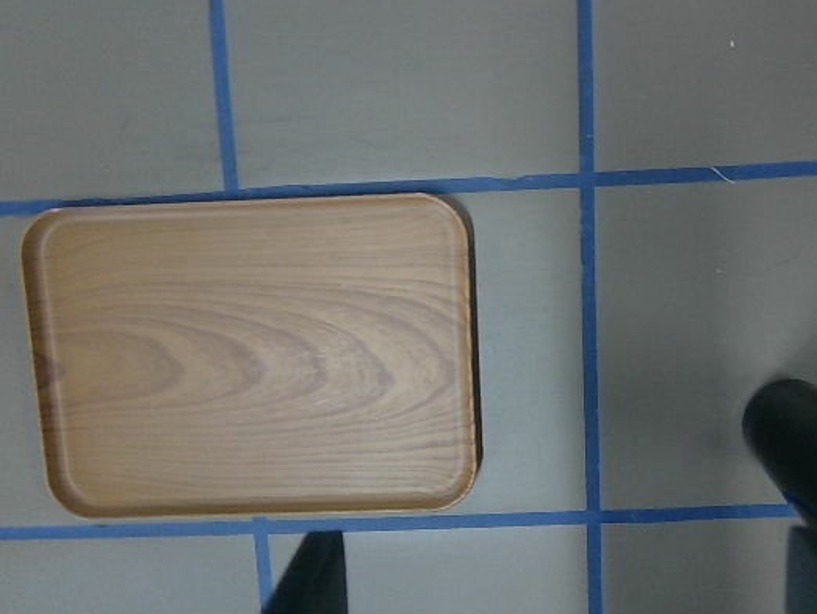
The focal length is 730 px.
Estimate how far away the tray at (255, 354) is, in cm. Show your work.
Physical span ≈ 31.5 cm
Edge pixels: (34, 367), (472, 350)
Span in pixels = √((472 - 34)² + (367 - 350)²) = 438 px
Distance from the camera = focal length · physical span / span in pixels = 730 · 31.5 / 438 = 52.5 cm
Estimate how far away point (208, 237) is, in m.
0.51
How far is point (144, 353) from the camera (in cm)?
51.6
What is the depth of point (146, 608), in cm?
54.3
